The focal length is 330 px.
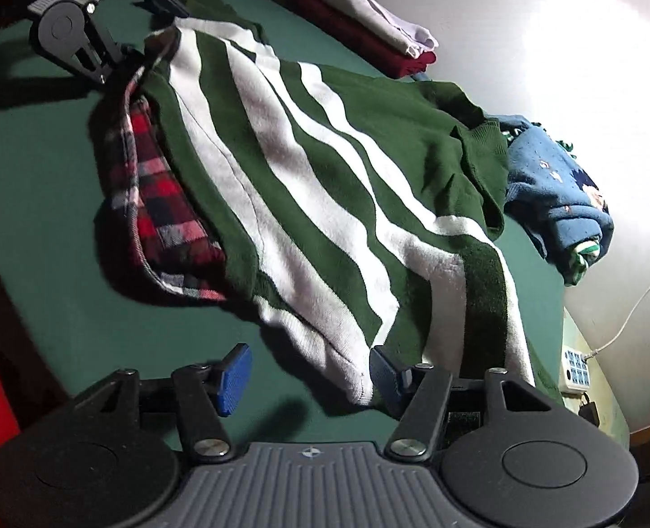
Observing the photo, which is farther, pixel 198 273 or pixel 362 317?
pixel 362 317

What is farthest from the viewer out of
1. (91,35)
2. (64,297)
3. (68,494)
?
(91,35)

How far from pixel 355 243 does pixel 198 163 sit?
12.3cm

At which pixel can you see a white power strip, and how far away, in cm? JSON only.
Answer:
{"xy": [578, 372], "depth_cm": 54.4}

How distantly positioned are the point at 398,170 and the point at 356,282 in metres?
0.160

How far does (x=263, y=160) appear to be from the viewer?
0.236m

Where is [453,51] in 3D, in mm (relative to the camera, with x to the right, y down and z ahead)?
(285, -466, 586)

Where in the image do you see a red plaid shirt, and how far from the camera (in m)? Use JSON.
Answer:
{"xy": [158, 193], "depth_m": 0.179}

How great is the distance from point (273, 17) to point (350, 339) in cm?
55.2

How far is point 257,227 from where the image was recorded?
0.671 ft

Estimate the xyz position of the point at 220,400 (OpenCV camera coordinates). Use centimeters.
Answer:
(-2.9, 3.8, 8.5)

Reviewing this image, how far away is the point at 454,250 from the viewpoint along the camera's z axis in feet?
0.836

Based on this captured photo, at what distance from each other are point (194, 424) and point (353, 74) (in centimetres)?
47.8

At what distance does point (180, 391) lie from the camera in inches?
2.99

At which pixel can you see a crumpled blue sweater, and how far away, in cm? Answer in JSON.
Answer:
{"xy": [558, 193], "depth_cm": 40.5}

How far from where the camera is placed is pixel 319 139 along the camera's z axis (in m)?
0.267

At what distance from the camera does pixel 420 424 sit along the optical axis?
65mm

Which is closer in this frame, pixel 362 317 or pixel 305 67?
pixel 362 317

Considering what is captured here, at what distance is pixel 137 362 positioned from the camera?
14.2cm

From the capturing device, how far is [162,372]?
0.146 meters
